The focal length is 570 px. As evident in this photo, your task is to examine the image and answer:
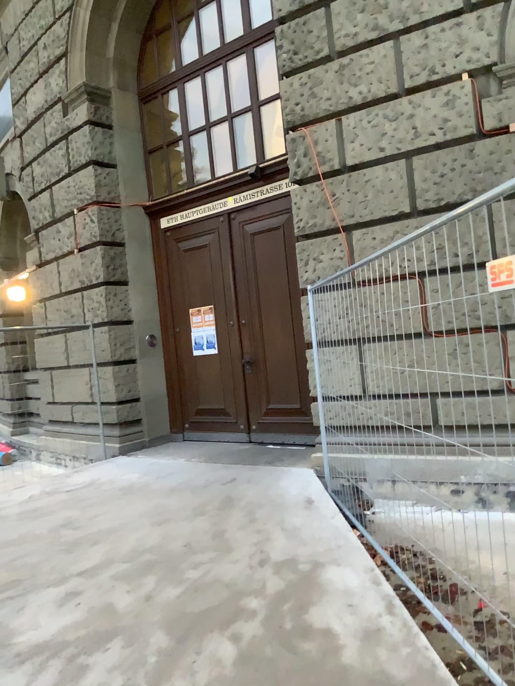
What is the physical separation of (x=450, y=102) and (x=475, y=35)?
0.52 metres

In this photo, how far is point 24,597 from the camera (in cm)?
325

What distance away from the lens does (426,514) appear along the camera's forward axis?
8.69 ft

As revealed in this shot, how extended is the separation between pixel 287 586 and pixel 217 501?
64.3 inches

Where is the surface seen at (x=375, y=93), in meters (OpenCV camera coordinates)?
(1.03, -2.09, 4.92)

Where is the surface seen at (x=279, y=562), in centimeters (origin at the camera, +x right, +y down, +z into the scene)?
(14, 136, 341)

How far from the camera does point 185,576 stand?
334 centimetres

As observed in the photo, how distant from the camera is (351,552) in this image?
3.44 metres

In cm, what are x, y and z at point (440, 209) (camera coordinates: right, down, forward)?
(148, -102, 459)

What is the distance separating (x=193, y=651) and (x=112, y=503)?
2443 mm

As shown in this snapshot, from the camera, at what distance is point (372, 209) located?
16.1ft

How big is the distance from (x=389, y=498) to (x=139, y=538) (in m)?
1.83

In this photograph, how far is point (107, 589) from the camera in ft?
10.7

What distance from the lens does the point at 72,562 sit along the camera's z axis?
368 cm

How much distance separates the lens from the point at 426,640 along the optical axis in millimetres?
2811

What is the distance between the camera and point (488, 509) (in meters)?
2.21
